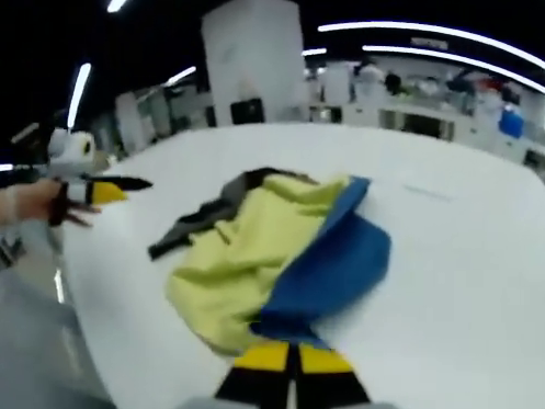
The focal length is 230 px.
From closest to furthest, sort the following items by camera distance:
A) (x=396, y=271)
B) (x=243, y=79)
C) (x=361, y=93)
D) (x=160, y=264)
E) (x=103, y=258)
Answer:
(x=396, y=271) → (x=160, y=264) → (x=103, y=258) → (x=361, y=93) → (x=243, y=79)

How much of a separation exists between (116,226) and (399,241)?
60.3 centimetres

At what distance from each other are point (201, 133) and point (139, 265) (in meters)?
1.380

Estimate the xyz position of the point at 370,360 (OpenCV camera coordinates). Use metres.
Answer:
(0.086, 0.136, 0.156)

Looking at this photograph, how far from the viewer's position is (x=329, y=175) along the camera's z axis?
0.513 metres

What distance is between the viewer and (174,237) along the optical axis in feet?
1.175

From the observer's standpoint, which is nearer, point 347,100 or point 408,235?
point 408,235

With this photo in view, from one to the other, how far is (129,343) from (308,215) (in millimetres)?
321

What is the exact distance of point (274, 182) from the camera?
457mm

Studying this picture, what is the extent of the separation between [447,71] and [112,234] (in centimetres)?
681.4

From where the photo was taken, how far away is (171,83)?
4.769m

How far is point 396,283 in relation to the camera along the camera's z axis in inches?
8.91

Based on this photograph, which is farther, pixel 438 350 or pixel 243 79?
pixel 243 79

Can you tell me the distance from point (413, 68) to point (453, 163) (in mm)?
5887

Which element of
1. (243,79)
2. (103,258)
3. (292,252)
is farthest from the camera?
(243,79)

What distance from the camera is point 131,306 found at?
0.255 m

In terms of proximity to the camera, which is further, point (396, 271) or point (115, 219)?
point (115, 219)

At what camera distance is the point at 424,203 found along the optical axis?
36.6 centimetres

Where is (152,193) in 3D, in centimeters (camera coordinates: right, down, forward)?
(-35.4, -4.3, 62.2)

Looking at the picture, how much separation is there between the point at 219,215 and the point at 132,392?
0.291 meters

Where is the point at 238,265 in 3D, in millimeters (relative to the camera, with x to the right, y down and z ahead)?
(-41, 72, 264)

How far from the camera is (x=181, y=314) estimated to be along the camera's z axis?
0.767ft

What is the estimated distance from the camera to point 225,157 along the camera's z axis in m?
0.789
